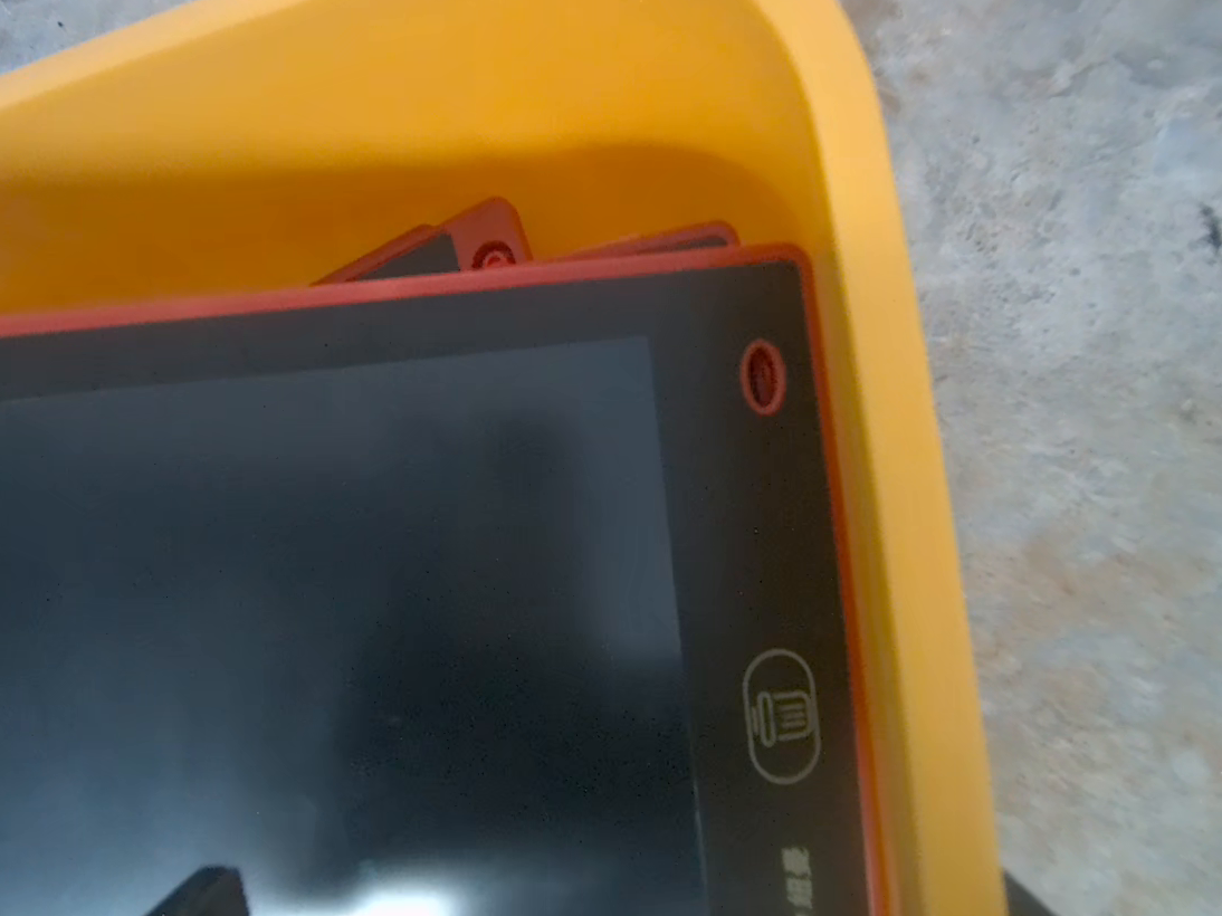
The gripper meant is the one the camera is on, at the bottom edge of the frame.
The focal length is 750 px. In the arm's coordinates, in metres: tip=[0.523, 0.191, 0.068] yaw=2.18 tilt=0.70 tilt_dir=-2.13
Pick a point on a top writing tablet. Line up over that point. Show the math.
Top writing tablet: at (163, 623)
Spot straight below the gripper: (710, 807)
Offset right in the image ~ -0.060 m
Offset up in the image ~ 0.033 m
Image right, in the arm's axes = (cos(yaw), sin(yaw)) = (cos(2.18), sin(2.18)) = (-0.572, 0.820)
Image up, in the arm's axes = (-sin(yaw), cos(yaw)) = (-0.820, -0.572)
Move = offset right * image right + offset up * image up = -0.060 * (-0.572, 0.820) + 0.033 * (-0.820, -0.572) = (0.007, -0.068) m
Goal = tip + move = (0.523, 0.191) + (0.007, -0.068) = (0.530, 0.123) m
Distance to move = sqrt(0.007**2 + (-0.068)**2) = 0.068 m
Lined up before the move (within 0.02 m)? 0.068 >= 0.02, so no
